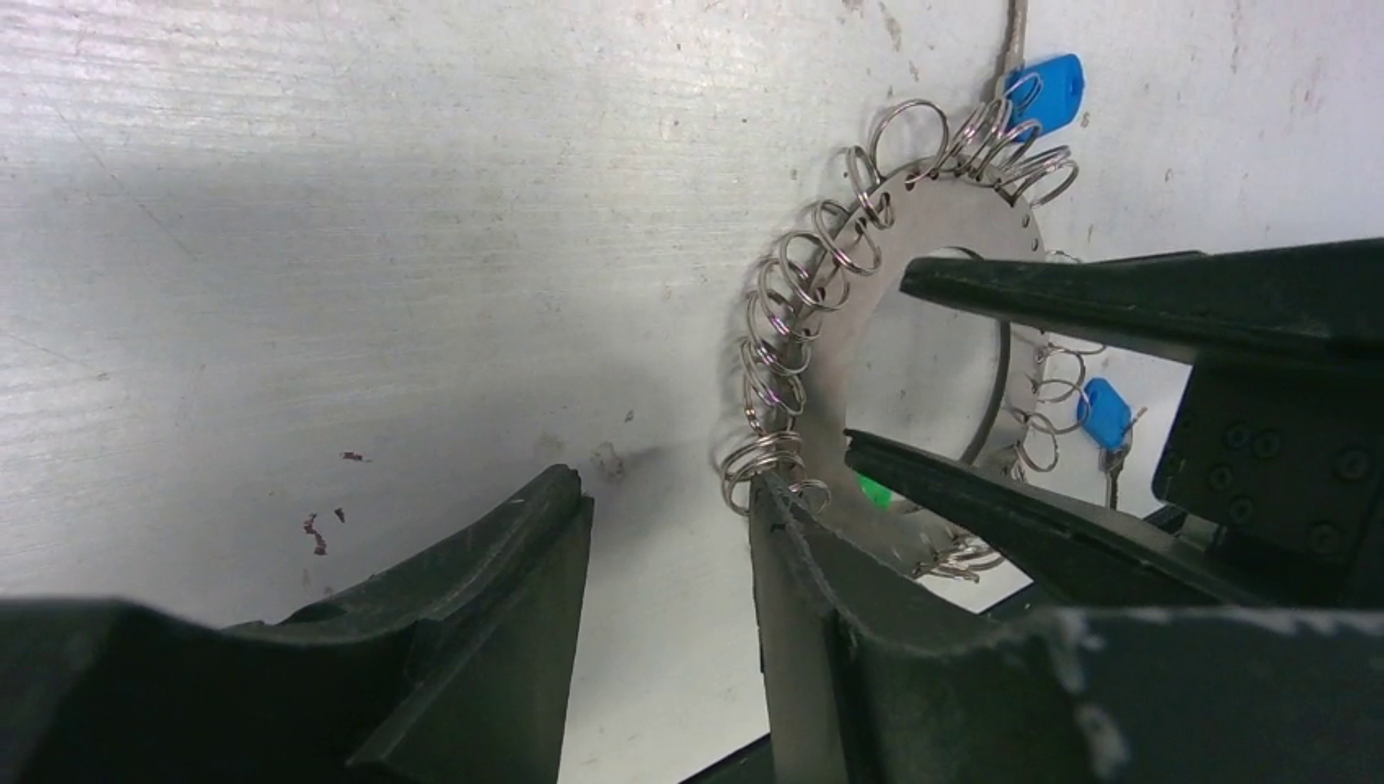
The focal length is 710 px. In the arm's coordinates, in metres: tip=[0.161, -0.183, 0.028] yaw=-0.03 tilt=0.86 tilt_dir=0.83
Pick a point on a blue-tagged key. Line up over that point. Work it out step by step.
Blue-tagged key: pixel (1045, 90)
Going straight down, the gripper lands at: (612, 453)
Error right in the image ≈ 0.153 m
Error up in the image ≈ 0.092 m
Image right, in the arm's axes = (cos(yaw), sin(yaw)) = (cos(-0.03), sin(-0.03)) = (1.000, -0.030)
Image up, in the arm's axes = (-sin(yaw), cos(yaw)) = (0.030, 1.000)
Move = error right * image right + error up * image up = 0.153 * (1.000, -0.030) + 0.092 * (0.030, 1.000) = (0.156, 0.087) m
New position = tip + move = (0.161, -0.183) + (0.156, 0.087) = (0.317, -0.096) m
Length of the move = sqrt(0.156^2 + 0.087^2) = 0.179 m
Lined up before the move (within 0.02 m)? 0.179 >= 0.02, so no
